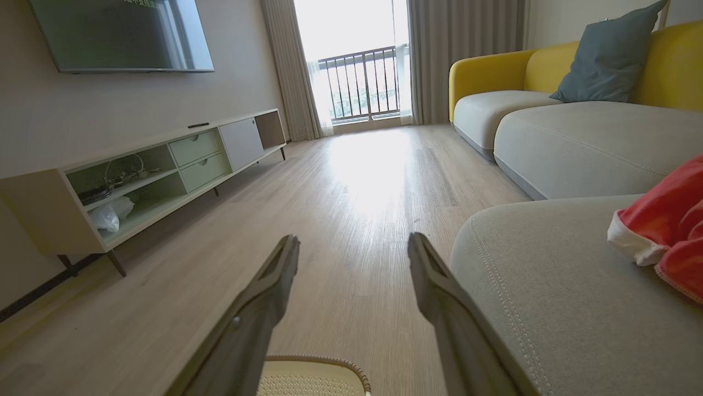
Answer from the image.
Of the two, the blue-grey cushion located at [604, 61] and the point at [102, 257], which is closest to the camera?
The blue-grey cushion located at [604, 61].
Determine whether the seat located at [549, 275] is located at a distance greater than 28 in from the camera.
No.
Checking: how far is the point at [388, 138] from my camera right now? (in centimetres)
284.8 cm.
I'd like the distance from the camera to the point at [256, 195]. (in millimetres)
1849 mm.
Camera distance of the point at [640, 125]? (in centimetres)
75.9 cm.
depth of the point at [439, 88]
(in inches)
123.4 in.
